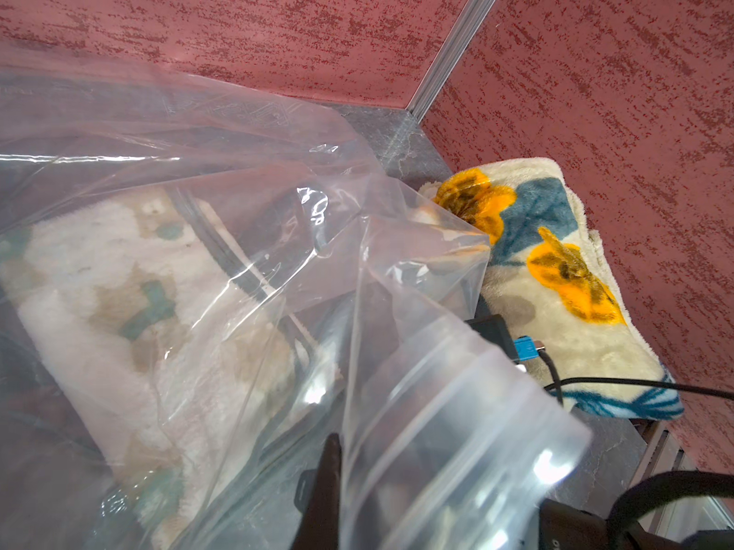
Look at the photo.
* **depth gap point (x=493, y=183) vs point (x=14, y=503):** 17.4 cm
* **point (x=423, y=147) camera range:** 65.9 cm
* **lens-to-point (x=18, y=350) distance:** 20.8 cm
